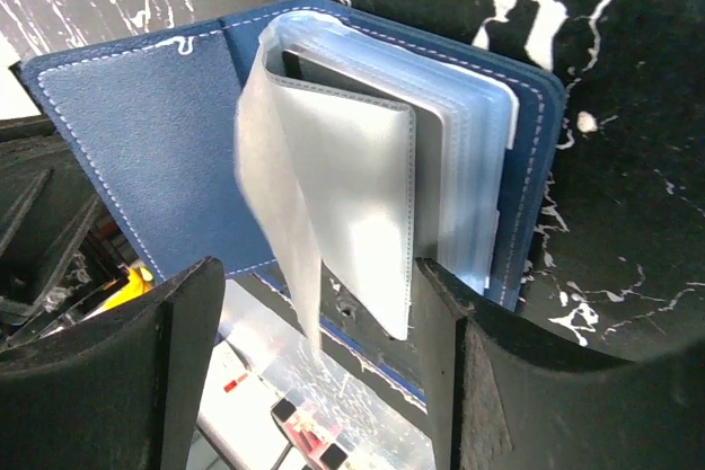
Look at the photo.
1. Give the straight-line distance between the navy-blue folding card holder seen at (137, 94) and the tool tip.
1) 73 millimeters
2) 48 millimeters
1) 73 millimeters
